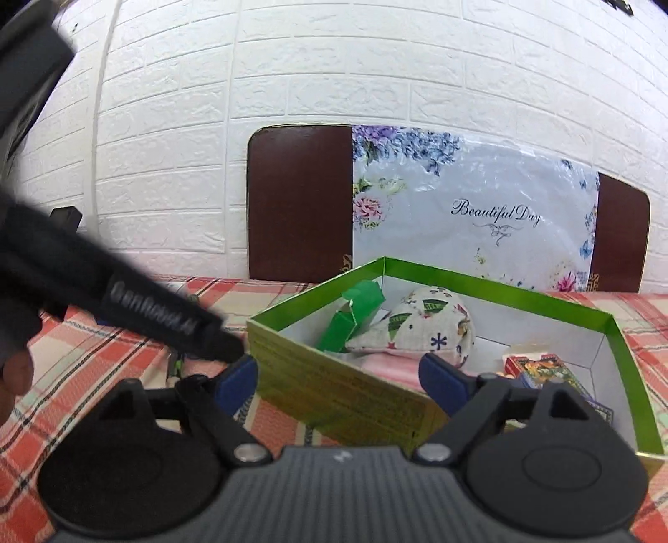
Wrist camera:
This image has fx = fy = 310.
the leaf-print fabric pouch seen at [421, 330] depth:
217mm
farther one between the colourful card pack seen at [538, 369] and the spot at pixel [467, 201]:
the spot at pixel [467, 201]
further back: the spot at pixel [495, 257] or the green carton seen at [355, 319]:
the spot at pixel [495, 257]
